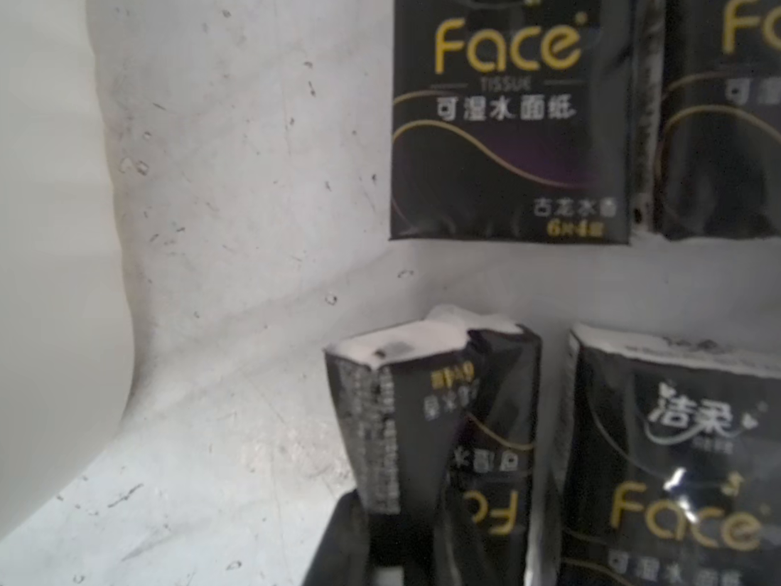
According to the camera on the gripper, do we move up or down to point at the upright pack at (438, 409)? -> Up.
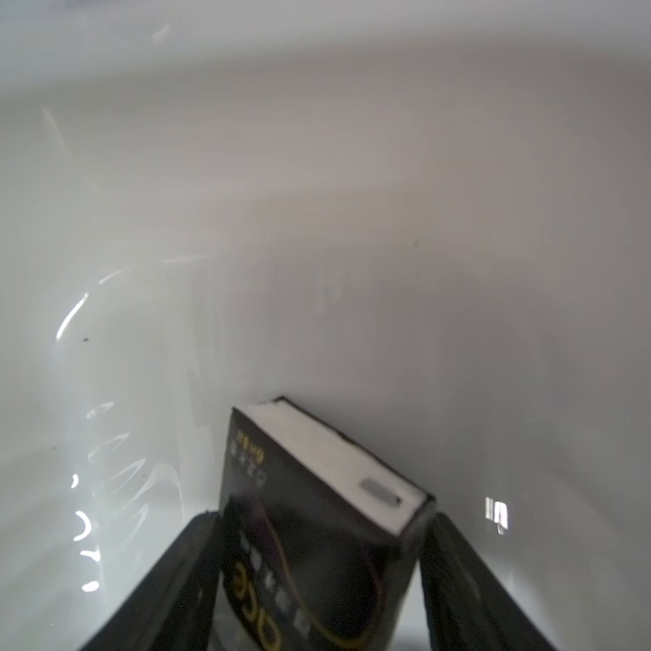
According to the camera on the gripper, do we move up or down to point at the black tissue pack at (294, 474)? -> Up.
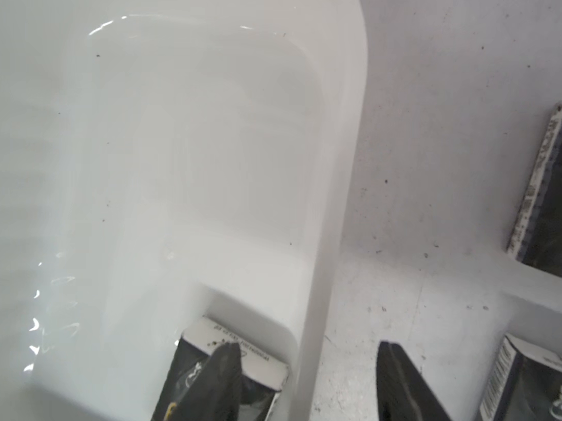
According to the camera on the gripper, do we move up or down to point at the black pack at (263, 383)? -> Down.
